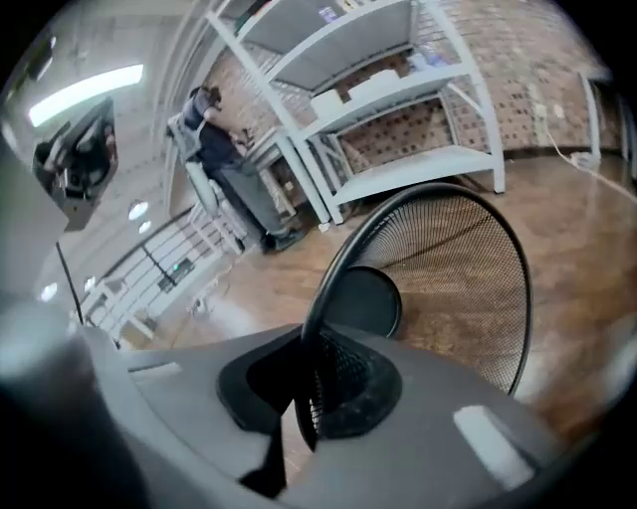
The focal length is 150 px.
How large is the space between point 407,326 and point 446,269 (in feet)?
0.68

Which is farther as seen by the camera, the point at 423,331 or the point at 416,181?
the point at 416,181

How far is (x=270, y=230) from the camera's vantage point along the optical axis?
998mm

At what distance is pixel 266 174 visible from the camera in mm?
1536

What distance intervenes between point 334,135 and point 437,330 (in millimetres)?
1361

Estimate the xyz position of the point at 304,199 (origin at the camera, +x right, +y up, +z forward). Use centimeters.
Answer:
(-16.9, 60.9, 162.8)

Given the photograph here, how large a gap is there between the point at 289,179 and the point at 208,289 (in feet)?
4.61

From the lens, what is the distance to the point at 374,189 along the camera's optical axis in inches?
28.47

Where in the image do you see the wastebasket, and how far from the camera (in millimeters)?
(449, 268), 356 millimeters

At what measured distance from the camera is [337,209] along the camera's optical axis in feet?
2.95

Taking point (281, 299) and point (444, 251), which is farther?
point (281, 299)

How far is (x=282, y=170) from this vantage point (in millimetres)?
1500

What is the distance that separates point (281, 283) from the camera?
736 millimetres

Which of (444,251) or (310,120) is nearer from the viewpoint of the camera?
(444,251)

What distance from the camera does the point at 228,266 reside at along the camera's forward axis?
147.7cm

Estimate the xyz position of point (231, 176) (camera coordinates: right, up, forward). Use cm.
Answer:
(-54.8, 48.3, 80.6)

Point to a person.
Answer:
(214, 150)

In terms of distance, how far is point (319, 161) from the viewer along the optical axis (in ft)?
3.87
